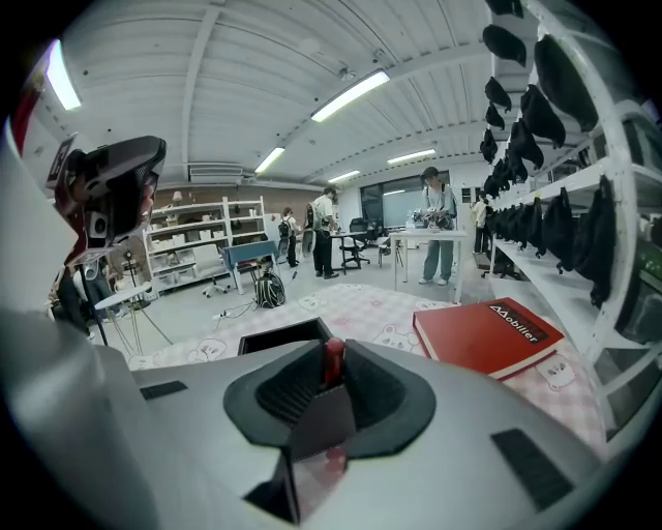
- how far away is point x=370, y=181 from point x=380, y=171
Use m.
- 0.49 m
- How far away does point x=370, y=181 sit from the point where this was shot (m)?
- 4.94 m
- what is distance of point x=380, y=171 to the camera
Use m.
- 4.76 m
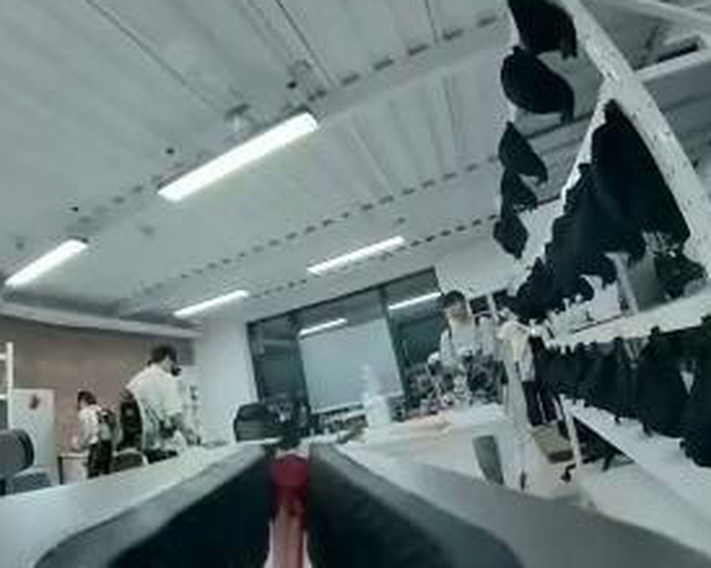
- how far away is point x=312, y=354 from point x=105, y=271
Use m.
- 3.01 m
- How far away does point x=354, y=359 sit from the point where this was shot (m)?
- 5.42 m
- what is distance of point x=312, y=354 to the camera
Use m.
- 5.51 m
